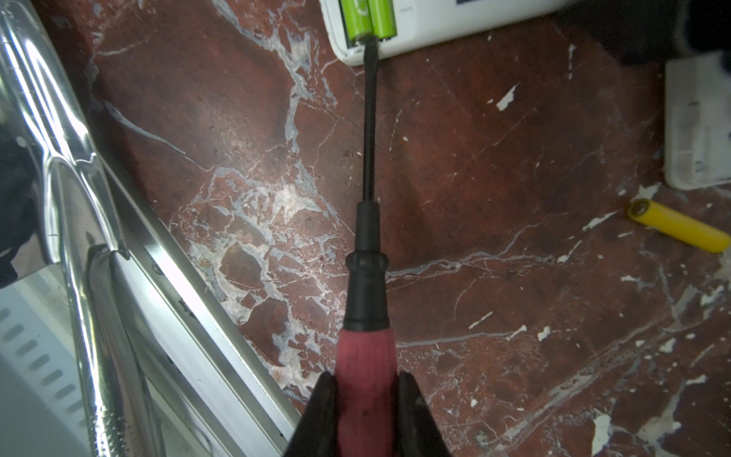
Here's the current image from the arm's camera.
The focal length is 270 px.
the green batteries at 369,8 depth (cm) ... 11.2
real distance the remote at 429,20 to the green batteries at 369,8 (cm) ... 2.5
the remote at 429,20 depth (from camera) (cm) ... 10.9
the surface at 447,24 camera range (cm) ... 10.9
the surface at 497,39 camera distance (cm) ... 12.5
